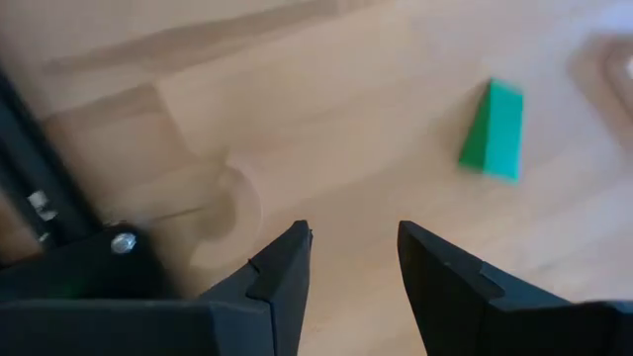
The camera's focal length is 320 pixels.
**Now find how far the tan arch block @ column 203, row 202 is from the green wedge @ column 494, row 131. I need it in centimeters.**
18.9 centimeters

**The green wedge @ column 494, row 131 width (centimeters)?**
3.5 centimeters

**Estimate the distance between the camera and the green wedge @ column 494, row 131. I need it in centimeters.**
20.9 centimeters

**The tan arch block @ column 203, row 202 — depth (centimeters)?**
18.7 centimeters

